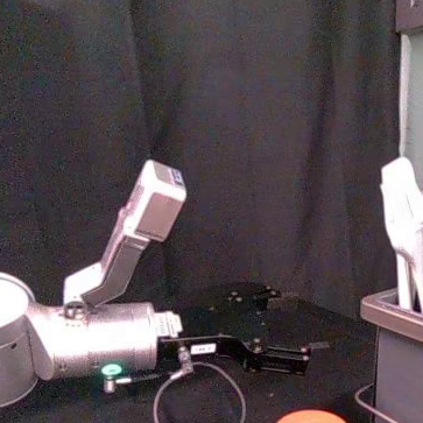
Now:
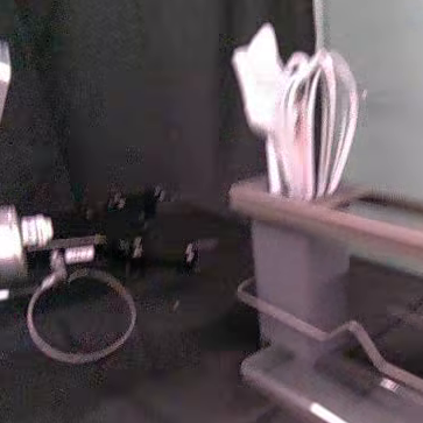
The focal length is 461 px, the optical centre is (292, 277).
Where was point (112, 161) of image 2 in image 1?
[204, 244]
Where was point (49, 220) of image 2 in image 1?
[178, 316]
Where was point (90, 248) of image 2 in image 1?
[213, 344]
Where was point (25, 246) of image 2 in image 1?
[158, 339]
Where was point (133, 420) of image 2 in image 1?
out of view
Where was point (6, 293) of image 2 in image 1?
[130, 377]
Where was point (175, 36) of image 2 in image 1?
[272, 136]
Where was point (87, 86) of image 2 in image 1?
[192, 178]
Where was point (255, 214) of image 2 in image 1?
[383, 325]
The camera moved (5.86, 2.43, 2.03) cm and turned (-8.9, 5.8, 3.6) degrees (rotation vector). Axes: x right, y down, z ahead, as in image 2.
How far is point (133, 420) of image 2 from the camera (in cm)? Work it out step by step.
Match in image 1: out of view, so can't triangulate
Estimated depth ≈ 34.2 cm
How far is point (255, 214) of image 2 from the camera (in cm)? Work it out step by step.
Match in image 1: (383, 325)
Lens distortion: small
Without the rotation = (383, 325) rotated by (8.9, -5.8, -3.6) degrees = (336, 249)
Parallax in x = 336 - 255 = 81 px
Pixels from centre = 336 - 292 = 44 px
Depth = (focal length × move right - pixels from centre × move ahead) / parallax = (461 × 5.86 - 44 × 2.03) / 81 = (2701.46 - 89.32) / 81 = 2612.14 / 81 = 32.2 cm
